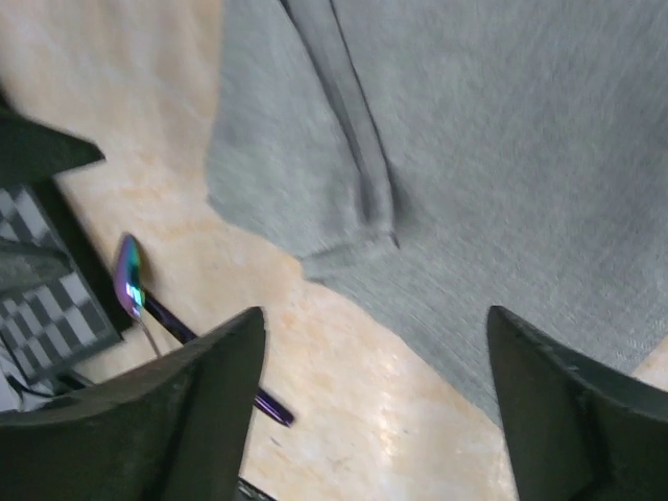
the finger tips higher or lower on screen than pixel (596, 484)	higher
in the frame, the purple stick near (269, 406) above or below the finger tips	below
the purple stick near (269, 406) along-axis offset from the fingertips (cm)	5.5
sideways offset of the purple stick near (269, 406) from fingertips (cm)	left by 8.8
